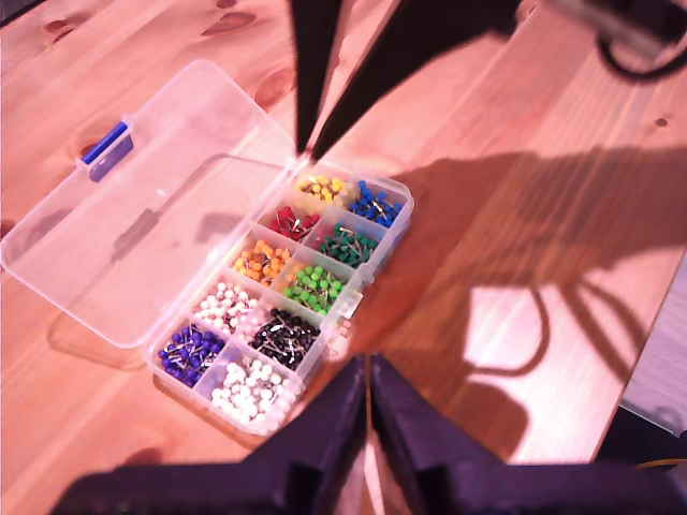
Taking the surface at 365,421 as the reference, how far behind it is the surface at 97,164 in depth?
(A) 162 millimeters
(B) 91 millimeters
B

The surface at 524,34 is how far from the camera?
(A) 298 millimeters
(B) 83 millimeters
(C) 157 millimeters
A

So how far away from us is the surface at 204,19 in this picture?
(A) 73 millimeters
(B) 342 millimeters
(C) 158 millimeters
B

